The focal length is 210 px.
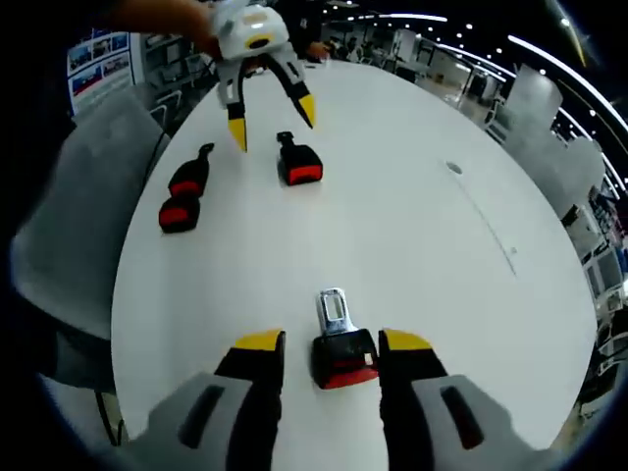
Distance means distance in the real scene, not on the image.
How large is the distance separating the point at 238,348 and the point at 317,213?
0.19 meters

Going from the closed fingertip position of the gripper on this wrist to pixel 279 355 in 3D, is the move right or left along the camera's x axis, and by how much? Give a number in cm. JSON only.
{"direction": "left", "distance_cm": 2.3}

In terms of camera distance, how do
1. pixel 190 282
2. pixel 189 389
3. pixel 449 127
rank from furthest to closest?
pixel 449 127, pixel 190 282, pixel 189 389

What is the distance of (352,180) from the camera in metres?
0.29

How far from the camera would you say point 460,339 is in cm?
17.1

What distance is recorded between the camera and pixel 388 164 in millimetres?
326

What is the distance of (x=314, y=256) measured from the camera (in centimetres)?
21.5

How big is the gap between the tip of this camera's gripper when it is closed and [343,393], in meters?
0.07

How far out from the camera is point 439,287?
0.20m

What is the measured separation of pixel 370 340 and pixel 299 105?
27.7 centimetres

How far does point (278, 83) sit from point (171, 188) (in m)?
0.64

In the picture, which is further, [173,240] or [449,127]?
[449,127]

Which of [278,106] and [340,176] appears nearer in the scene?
[340,176]

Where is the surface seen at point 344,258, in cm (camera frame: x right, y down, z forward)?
(2.6, 1.9, 21.6)

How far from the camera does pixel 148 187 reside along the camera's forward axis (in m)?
0.26

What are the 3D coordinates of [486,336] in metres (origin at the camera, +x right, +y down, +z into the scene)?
(0.200, 0.115, 0.171)

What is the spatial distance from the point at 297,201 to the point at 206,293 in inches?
6.01

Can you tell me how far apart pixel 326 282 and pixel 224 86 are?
0.847 ft

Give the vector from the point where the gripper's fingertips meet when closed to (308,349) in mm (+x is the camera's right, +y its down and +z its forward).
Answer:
(-14, 33, 37)

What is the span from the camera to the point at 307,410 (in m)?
0.13

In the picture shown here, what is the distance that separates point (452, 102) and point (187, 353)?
5.58 m

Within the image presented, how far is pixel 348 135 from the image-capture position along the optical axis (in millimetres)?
371

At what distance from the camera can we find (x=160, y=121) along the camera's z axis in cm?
119.5

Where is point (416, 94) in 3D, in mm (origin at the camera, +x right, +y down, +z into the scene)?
(469, -714, 750)

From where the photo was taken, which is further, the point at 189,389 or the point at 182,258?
the point at 182,258

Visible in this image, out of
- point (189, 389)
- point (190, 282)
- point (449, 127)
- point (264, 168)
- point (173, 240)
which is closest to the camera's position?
point (189, 389)

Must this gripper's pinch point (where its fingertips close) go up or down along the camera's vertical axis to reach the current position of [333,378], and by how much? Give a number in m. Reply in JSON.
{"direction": "down", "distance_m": 0.041}
